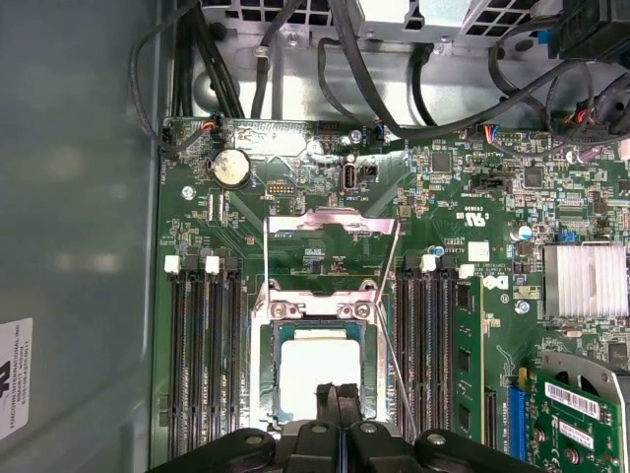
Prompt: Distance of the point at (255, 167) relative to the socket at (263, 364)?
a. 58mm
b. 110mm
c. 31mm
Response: b. 110mm

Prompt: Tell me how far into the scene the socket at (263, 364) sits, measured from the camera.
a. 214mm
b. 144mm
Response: a. 214mm

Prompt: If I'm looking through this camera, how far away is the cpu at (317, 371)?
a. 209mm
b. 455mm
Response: a. 209mm

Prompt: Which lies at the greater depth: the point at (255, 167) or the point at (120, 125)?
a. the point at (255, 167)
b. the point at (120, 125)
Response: a. the point at (255, 167)

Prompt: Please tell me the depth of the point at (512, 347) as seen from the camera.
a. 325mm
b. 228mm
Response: b. 228mm

